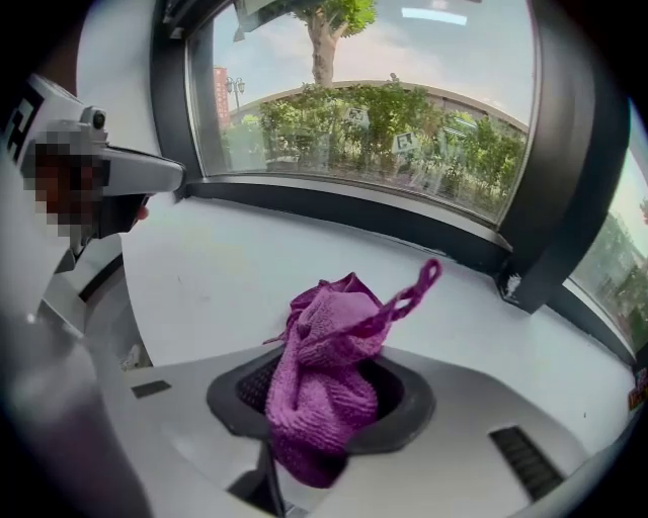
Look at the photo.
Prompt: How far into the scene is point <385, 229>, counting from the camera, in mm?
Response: Around 215 mm.

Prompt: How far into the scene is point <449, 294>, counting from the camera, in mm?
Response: Around 146 mm.

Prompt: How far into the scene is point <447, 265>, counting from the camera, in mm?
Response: Around 180 mm.

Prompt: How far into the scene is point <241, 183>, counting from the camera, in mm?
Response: Around 298 mm.

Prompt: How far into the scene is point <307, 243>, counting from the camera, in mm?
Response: Around 215 mm.

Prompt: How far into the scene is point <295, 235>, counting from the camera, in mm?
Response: Around 231 mm.

